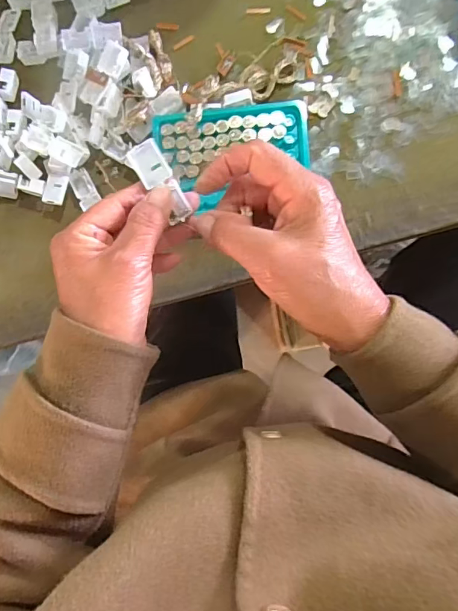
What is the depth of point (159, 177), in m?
0.288
